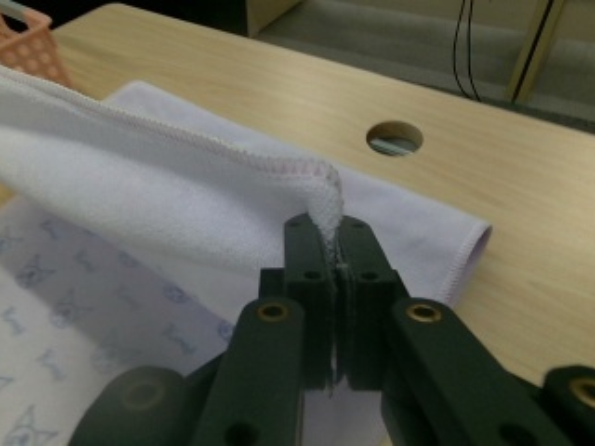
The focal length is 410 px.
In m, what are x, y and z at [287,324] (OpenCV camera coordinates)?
(-0.002, 0.017, 0.067)

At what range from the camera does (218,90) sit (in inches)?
17.26

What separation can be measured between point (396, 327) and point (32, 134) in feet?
0.644

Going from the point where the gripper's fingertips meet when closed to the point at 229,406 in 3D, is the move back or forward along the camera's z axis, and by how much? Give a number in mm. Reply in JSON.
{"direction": "back", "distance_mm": 62}

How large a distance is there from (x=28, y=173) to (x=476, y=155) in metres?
0.316

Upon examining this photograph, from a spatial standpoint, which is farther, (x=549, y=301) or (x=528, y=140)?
(x=528, y=140)

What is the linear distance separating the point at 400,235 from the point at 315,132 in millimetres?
149

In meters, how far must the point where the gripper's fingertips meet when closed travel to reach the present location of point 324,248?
0.005

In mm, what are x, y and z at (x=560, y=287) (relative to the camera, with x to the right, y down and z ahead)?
(164, 40, 255)

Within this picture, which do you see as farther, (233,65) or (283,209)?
(233,65)

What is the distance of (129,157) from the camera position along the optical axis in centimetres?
17.2

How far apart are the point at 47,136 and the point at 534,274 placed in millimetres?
290

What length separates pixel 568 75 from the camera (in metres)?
1.442

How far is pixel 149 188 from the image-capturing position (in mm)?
168

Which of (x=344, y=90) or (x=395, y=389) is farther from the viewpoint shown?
(x=344, y=90)

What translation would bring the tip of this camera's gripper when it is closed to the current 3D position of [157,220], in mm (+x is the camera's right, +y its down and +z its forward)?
(-64, -8, 53)

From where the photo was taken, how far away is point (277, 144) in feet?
1.201

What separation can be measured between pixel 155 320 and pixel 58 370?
0.211 ft

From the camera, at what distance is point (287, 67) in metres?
0.455

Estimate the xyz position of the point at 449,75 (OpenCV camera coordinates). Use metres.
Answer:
(0.564, -0.551, 1.513)

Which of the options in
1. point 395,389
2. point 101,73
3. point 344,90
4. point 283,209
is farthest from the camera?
point 101,73

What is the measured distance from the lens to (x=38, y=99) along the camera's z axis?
17.8cm

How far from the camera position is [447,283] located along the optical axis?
0.242 metres

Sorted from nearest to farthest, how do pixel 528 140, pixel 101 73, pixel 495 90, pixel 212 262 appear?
pixel 212 262 < pixel 528 140 < pixel 101 73 < pixel 495 90

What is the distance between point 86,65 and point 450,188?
468mm

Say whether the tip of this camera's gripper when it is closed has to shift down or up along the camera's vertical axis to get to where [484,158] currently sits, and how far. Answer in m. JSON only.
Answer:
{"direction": "up", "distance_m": 0.059}

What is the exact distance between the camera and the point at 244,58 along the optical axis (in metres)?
0.479
